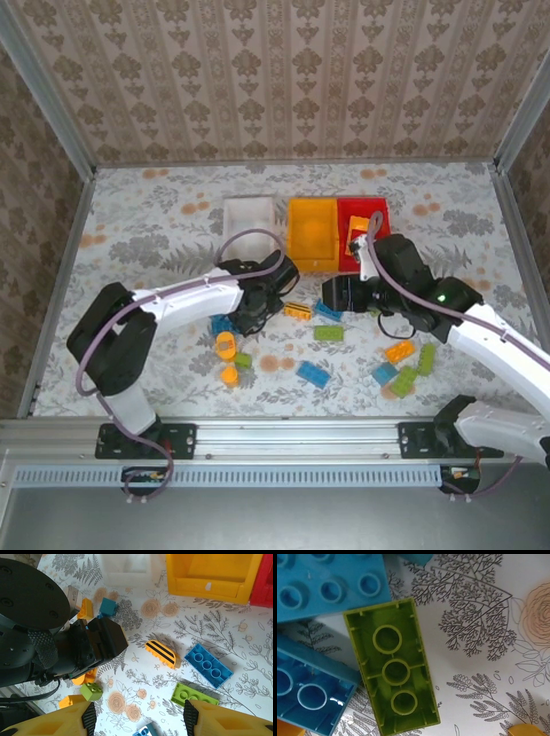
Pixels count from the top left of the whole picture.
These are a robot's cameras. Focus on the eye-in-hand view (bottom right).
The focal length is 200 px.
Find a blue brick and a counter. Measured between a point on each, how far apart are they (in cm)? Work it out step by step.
Blue brick: at (305, 688), depth ~ 9.1 cm
Counter: at (495, 704), depth ~ 13.3 cm
Offset in the image plane ~ 10.1 cm
Depth offset = 13.3 - 9.1 = 4.2 cm
Straight-line distance = sqrt(offset in the image plane**2 + depth offset**2) = sqrt(10.1**2 + 4.2**2) = 10.9 cm
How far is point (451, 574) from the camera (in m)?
0.109
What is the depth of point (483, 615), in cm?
11.7
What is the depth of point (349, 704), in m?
0.118
